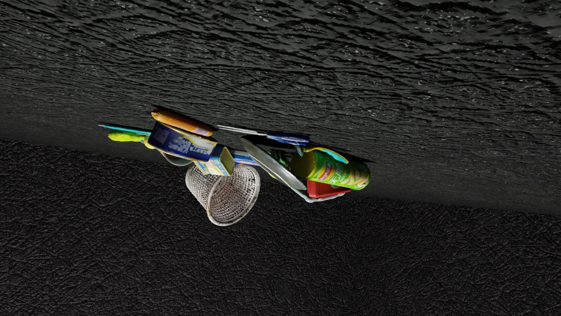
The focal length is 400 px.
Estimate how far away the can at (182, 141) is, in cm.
76.8
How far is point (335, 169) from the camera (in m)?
0.88
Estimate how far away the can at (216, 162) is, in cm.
111.1
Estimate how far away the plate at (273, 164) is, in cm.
86.5
